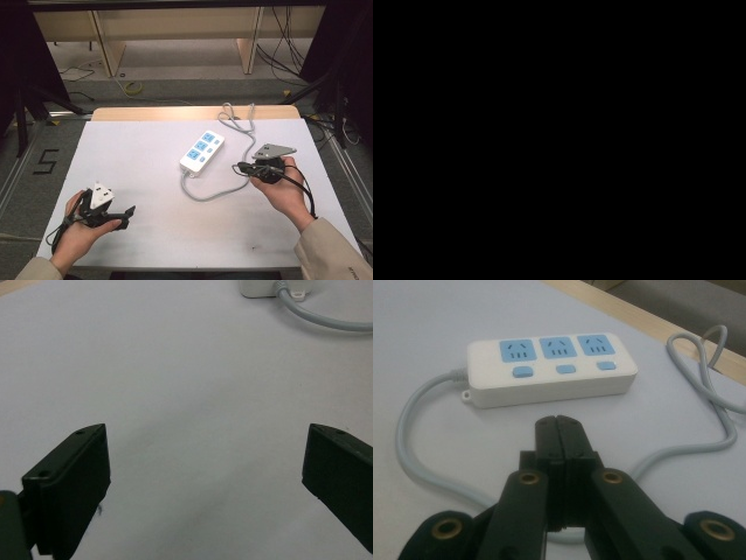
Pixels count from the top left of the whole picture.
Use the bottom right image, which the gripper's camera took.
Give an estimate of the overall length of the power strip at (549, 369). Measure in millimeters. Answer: 164 millimeters
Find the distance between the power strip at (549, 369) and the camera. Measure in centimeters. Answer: 24 centimeters
